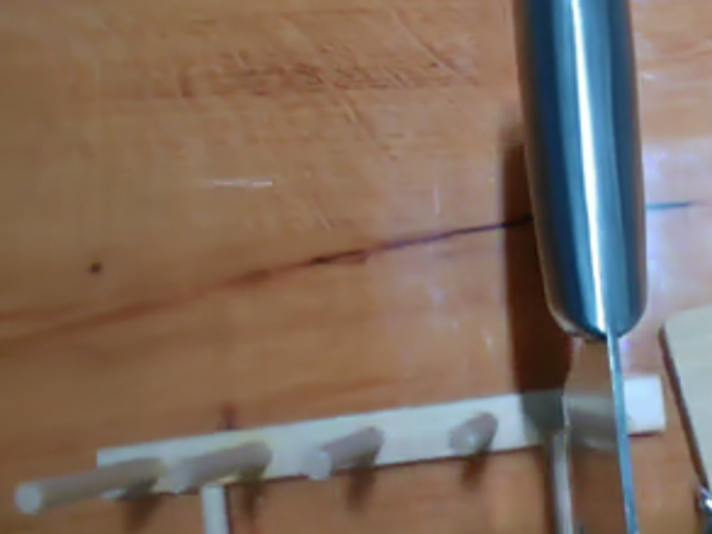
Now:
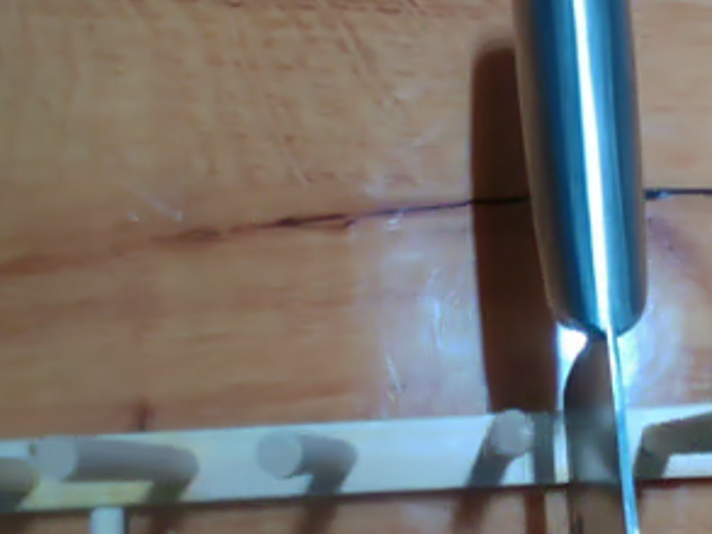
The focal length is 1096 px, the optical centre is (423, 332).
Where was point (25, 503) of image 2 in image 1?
[153, 489]
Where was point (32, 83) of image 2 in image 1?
[119, 171]
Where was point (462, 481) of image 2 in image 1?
[467, 450]
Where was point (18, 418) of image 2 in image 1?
[139, 424]
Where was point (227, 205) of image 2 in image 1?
[272, 251]
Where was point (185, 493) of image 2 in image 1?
[265, 473]
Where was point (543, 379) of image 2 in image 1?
[519, 364]
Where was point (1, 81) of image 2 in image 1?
[95, 171]
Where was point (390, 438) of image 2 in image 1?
[409, 421]
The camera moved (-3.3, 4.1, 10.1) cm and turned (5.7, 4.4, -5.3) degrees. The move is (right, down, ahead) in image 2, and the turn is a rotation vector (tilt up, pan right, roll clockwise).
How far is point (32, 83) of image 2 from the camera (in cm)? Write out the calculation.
Match in image 1: (119, 171)
Lens distortion: small
Corrected for the turn = (119, 171) rotated by (-5.7, -4.4, 5.3) degrees = (42, 247)
Parallax in y = 247 - 83 = 164 px
Pixels from centre = 247 - 332 = -85 px
Depth = (focal length · move down - pixels from centre · move ahead) / parallax = (1096 · 4.1 - (-85) · 10.1) / 164 = (4493.6 - (-858.5)) / 164 = 5352.1 / 164 = 32.6 cm
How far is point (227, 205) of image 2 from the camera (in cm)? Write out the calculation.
Match in image 1: (272, 251)
Lens distortion: small
Corrected for the turn = (272, 251) rotated by (-5.7, -4.4, 5.3) degrees = (189, 342)
Parallax in y = 342 - 205 = 137 px
Pixels from centre = 342 - 332 = 10 px
Depth = (focal length · move down - pixels from centre · move ahead) / parallax = (1096 · 4.1 - 10 · 10.1) / 137 = (4493.6 - 101) / 137 = 4392.6 / 137 = 32.1 cm
